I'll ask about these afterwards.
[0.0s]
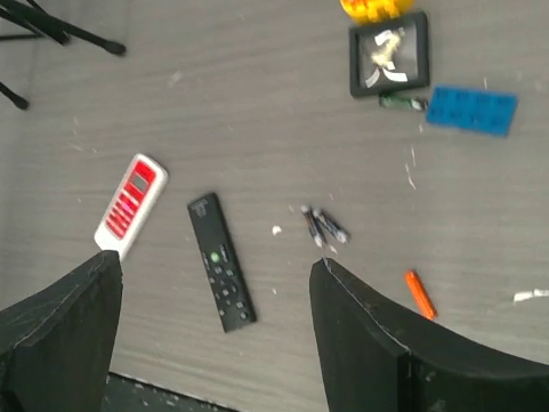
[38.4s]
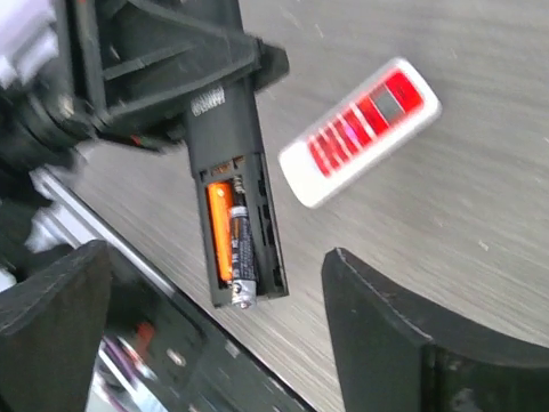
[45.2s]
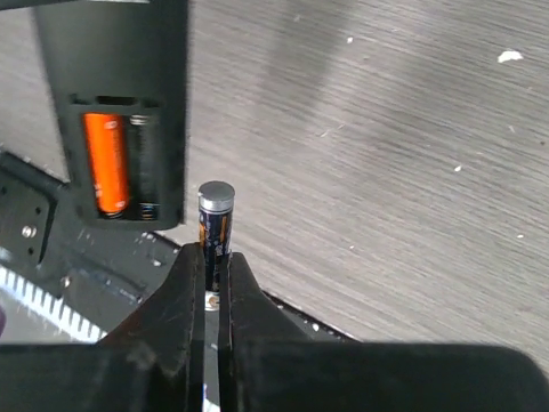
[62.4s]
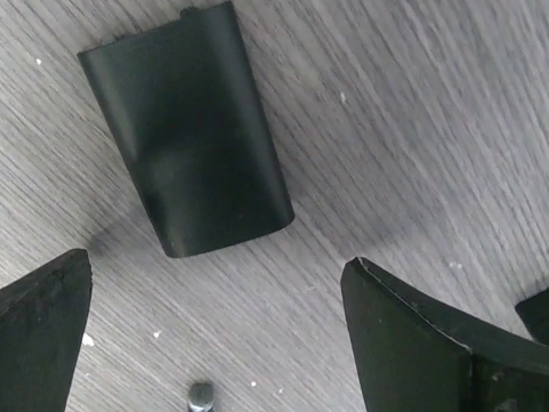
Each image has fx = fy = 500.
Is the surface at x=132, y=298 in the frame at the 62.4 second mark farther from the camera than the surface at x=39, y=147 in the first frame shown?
No
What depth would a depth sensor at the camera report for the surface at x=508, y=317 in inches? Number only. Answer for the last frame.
7.3
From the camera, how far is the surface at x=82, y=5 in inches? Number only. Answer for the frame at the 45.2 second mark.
4.4
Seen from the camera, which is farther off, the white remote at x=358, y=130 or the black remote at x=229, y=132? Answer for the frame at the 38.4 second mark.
white remote
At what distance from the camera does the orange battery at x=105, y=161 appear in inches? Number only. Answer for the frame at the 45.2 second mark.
5.8
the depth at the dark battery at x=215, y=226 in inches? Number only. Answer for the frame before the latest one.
4.9
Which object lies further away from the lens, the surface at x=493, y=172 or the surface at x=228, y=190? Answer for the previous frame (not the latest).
surface at x=493, y=172
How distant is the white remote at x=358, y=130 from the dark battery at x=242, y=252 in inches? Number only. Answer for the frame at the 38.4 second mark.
8.9
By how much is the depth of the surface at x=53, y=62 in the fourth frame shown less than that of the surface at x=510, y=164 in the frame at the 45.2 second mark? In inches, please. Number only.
6.3
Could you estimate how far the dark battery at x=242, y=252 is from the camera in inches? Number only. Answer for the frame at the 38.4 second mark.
8.0
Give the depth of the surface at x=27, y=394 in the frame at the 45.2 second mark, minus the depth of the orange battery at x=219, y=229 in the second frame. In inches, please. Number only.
-7.2
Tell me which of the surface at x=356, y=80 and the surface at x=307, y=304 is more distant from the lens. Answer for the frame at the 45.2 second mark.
surface at x=307, y=304
